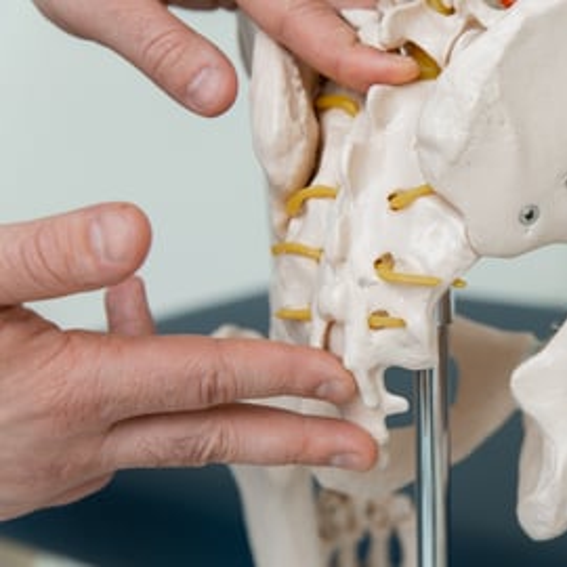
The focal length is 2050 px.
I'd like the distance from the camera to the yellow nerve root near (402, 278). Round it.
It's about 57 centimetres away.

